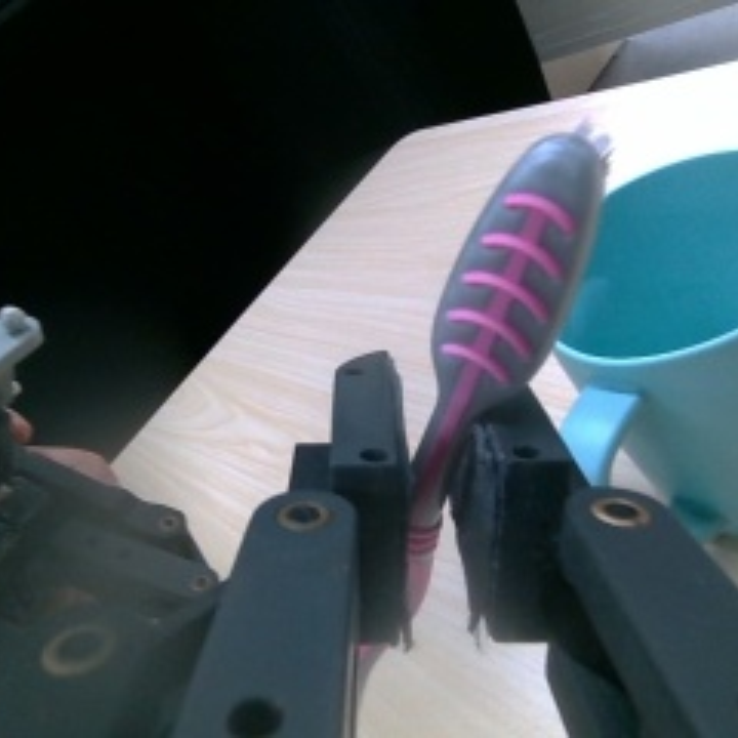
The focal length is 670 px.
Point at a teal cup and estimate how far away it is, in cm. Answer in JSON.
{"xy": [714, 349], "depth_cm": 15.6}
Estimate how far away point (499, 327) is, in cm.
8.4
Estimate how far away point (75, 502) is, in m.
0.18
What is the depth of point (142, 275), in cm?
102.5
